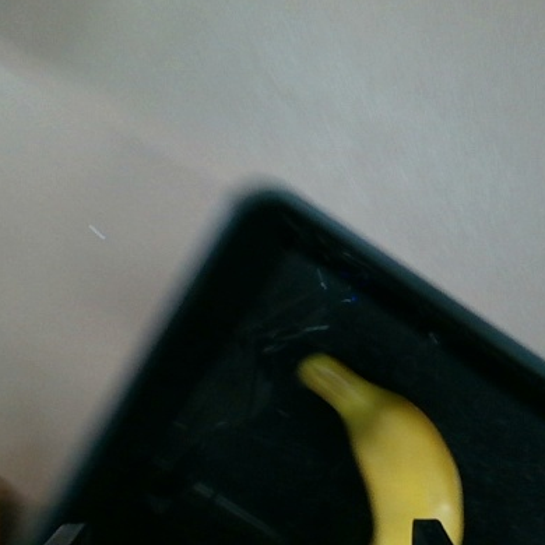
Is the claw right of the tray seen at (245, 393)?
A) No
B) Yes
B)
to avoid bumping into the banana seen at (404, 470), should the gripper go left or right?
A) left
B) right
A)
If the gripper moves 0.24 m forward, will its fingertips overshoot the tray seen at (245, 393)?
A) No
B) Yes
B)
